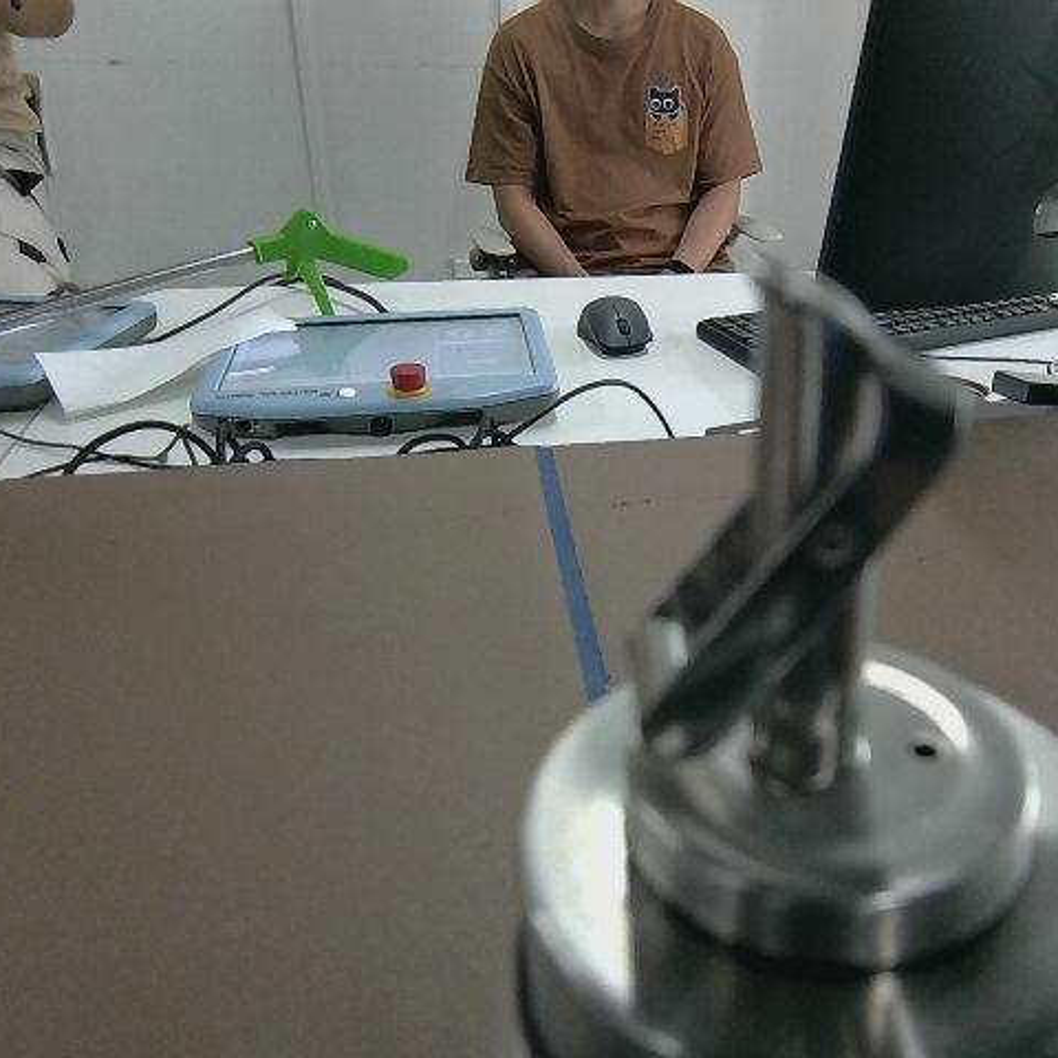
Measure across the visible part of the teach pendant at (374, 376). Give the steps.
Real size ≈ 29.9 cm
Opposite edges: (196, 384), (557, 368)
Apparent size = sqrt((557 - 196)^2 + (384 - 368)^2) = 361 px
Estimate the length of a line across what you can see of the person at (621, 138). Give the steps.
Real size ≈ 52.7 cm
Opposite edges: (472, 138), (754, 138)
Apparent size = 754 - 472 = 282 px
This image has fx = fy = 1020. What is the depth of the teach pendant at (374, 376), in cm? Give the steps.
Distance = focal length * real size / apparent size = 1020 * 29.9 / 361 = 84.5 cm
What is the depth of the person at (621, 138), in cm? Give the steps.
Distance = focal length * real size / apparent size = 1020 * 52.7 / 282 = 190.6 cm
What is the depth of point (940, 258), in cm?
73.5
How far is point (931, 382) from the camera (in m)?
0.138
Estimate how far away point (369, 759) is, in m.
0.371
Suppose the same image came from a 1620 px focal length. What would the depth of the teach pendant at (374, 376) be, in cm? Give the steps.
Distance = focal length * real size / apparent size = 1620 * 29.9 / 361 = 134.2 cm
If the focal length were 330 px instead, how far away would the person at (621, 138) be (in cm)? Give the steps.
Distance = focal length * real size / apparent size = 330 * 52.7 / 282 = 61.7 cm
